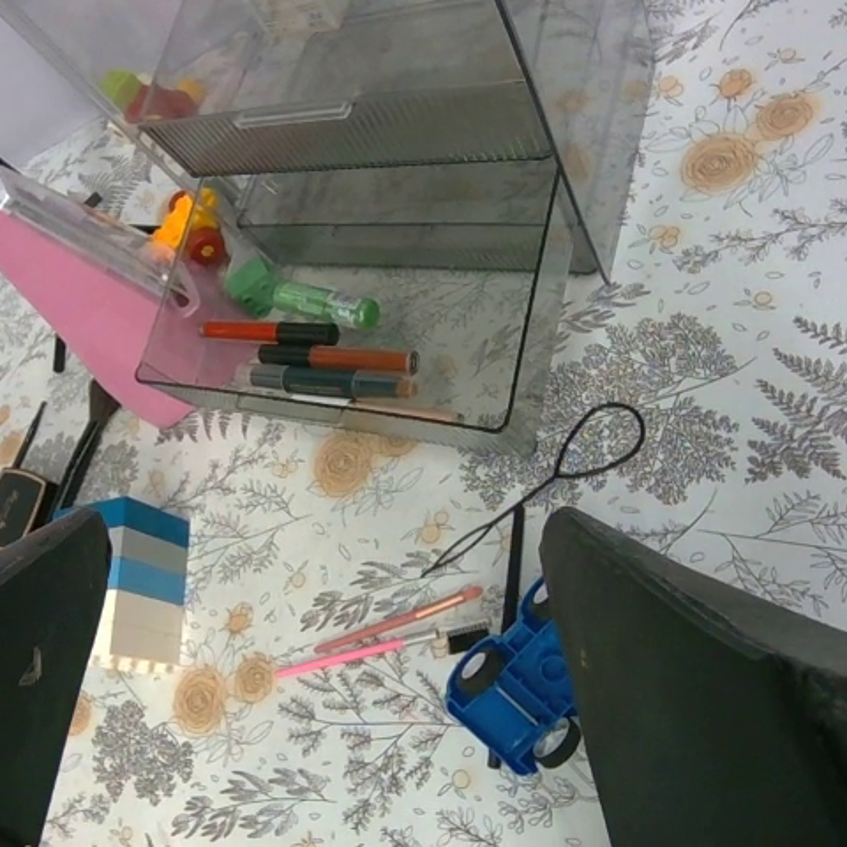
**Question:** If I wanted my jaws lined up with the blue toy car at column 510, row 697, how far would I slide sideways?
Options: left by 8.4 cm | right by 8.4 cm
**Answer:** right by 8.4 cm

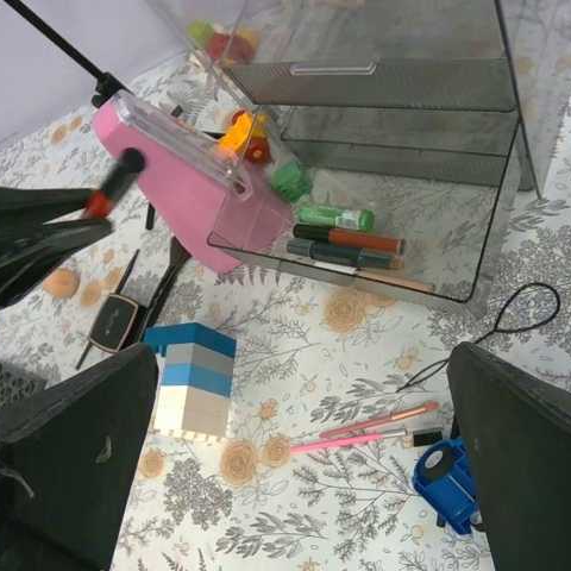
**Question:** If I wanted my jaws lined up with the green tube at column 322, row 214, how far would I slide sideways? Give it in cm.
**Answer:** Right by 1.6 cm.

